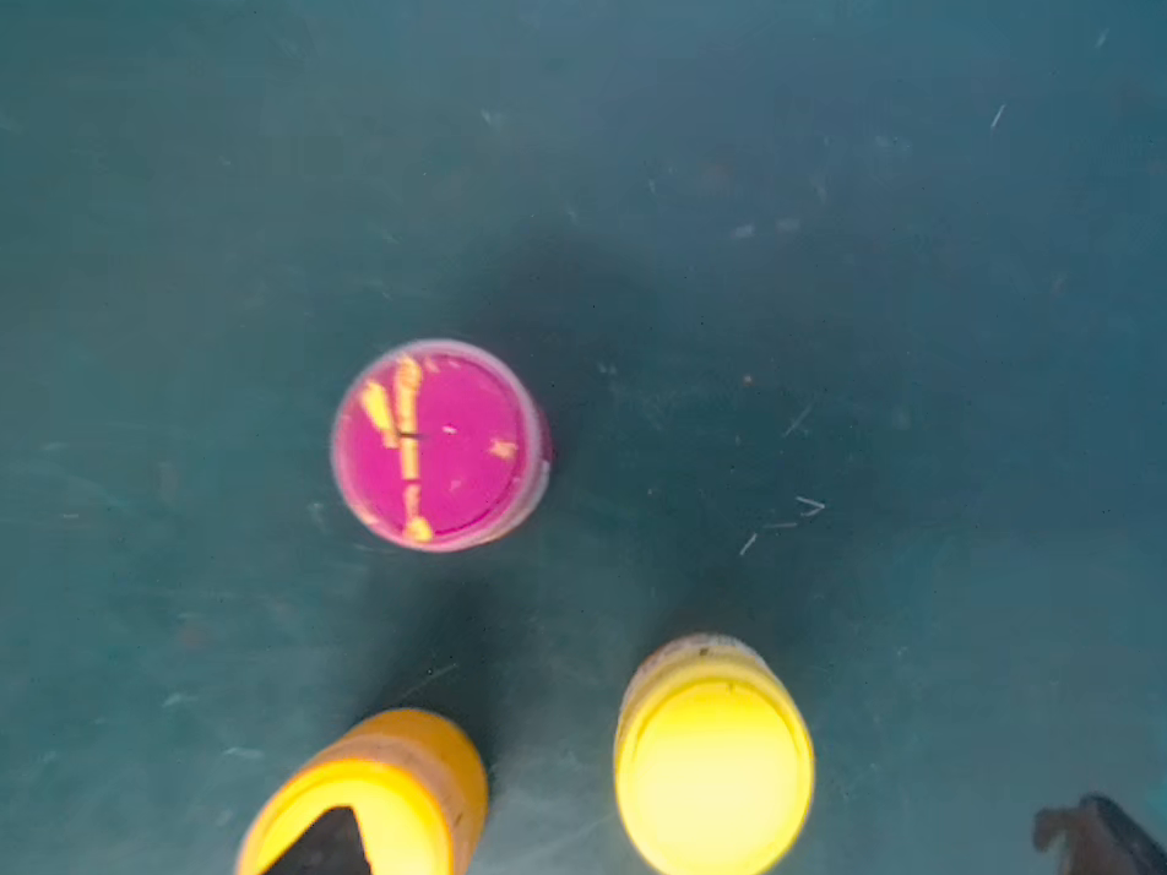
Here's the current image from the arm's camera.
Question: For a two-finger grasp, how wide is the yellow lid at (709, 743), in m? Return JSON.
Answer: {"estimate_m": 0.034}

Question: What's the depth of the yellow lid at (709, 743) in this frame, in m? Return JSON.
Answer: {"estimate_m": 0.139}

